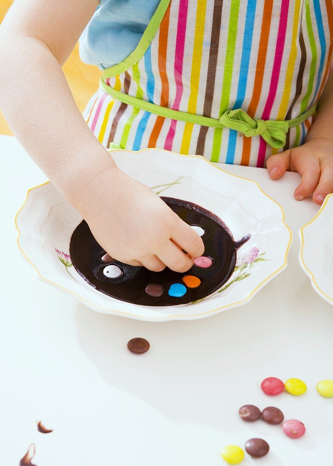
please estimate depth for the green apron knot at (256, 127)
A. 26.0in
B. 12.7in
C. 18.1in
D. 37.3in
A

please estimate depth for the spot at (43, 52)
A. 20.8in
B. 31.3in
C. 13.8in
A

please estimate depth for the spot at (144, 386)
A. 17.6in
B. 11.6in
A

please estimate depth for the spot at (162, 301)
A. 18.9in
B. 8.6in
A

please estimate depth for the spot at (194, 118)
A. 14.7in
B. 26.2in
B

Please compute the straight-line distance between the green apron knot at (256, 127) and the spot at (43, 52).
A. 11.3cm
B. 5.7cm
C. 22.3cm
C

